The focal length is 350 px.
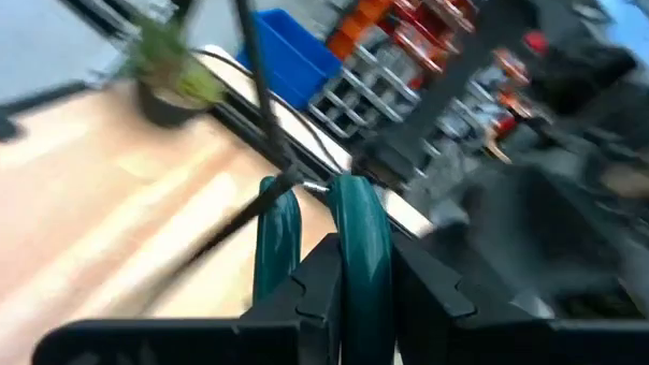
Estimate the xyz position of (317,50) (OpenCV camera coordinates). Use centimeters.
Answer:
(-4.6, -87.4, 231.3)

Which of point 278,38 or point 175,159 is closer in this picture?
point 175,159

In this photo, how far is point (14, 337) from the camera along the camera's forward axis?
255 mm

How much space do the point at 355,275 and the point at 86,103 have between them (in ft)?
1.524

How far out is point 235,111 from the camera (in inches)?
22.02

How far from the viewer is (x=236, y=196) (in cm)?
47.2

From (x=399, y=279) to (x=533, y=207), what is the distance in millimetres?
100

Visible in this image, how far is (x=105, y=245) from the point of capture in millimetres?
333

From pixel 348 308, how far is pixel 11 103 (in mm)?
451

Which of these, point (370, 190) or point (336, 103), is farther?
point (336, 103)

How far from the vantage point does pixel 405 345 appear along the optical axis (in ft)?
0.263

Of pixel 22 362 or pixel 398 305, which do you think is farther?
pixel 22 362

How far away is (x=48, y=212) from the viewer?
12.64 inches

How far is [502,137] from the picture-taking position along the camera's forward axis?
201.9cm

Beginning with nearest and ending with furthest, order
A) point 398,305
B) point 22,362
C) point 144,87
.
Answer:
point 398,305
point 22,362
point 144,87

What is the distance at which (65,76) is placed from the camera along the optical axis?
16.68 inches

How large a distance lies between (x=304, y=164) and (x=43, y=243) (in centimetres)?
35.8

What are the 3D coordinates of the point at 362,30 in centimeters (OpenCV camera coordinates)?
(25.8, -102.8, 235.3)

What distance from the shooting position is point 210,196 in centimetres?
44.5

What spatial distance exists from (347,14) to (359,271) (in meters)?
2.601

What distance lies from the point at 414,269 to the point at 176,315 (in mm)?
322

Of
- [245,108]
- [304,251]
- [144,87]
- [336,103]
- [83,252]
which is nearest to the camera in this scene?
[83,252]

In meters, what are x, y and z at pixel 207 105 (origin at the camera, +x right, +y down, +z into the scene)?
(-0.156, -0.103, 0.467)
